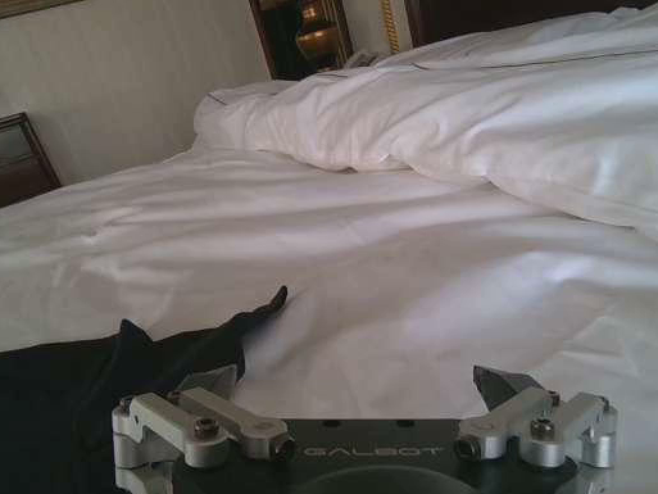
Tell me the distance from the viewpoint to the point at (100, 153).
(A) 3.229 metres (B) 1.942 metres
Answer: A
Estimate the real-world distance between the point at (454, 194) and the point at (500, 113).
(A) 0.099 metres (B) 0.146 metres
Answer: A
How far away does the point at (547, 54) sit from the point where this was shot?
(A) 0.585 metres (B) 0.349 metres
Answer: A
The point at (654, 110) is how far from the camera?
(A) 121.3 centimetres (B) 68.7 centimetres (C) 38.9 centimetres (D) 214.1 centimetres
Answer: C
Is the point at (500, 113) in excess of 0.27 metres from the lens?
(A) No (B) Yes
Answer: B
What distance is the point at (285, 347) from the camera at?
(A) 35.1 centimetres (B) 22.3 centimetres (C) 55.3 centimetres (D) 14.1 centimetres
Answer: A
